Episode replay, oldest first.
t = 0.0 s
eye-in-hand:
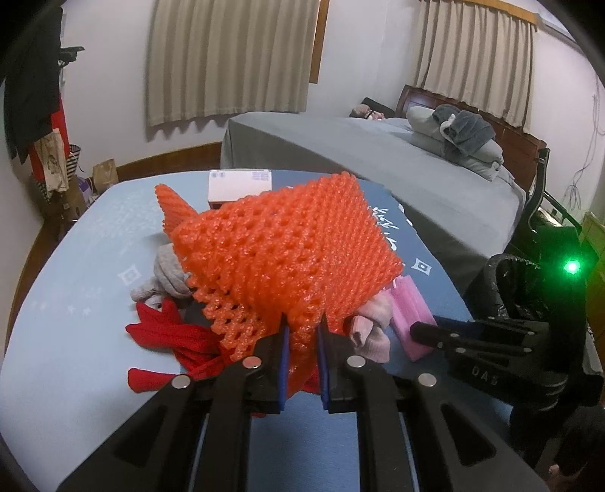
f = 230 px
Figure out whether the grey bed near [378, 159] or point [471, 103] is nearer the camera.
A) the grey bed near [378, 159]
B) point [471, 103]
A

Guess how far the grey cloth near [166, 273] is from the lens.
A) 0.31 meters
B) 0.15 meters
B

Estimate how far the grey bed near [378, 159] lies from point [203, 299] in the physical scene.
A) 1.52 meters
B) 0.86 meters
B

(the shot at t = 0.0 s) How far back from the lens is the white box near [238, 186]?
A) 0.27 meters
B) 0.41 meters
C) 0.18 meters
C

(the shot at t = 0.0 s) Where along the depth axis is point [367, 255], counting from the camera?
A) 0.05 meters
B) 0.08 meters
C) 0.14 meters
C

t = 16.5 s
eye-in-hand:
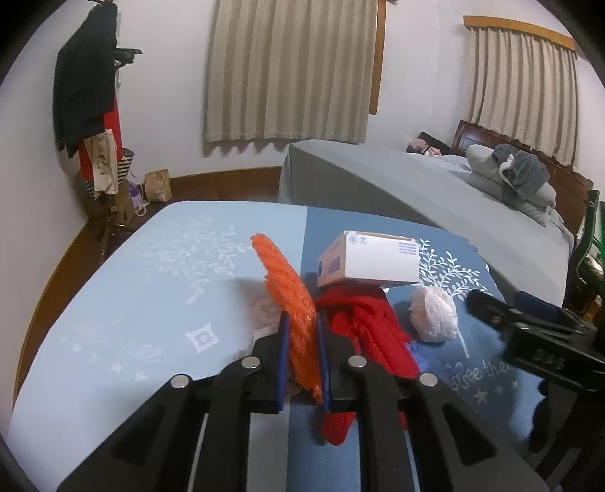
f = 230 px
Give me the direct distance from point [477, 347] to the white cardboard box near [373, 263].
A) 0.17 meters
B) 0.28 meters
A

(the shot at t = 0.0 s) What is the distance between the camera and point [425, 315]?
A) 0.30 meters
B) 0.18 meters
B

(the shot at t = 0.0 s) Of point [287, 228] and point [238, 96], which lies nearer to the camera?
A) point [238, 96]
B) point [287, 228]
B

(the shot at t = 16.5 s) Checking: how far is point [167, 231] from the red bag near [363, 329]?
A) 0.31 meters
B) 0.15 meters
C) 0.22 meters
A

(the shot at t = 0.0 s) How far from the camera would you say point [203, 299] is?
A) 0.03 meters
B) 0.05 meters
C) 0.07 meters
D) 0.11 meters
D

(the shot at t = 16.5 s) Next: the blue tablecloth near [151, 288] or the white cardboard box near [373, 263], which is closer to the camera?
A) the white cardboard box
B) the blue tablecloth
A

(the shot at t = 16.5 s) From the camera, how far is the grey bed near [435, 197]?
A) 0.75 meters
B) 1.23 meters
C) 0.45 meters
A

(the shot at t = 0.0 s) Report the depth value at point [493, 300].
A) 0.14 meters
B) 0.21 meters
B

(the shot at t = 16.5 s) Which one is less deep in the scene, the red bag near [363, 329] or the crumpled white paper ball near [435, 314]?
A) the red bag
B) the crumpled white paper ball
A

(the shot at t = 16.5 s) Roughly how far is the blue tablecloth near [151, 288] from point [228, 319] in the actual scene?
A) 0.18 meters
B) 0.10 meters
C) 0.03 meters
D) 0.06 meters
B

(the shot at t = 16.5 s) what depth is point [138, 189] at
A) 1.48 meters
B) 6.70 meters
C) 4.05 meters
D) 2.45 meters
A

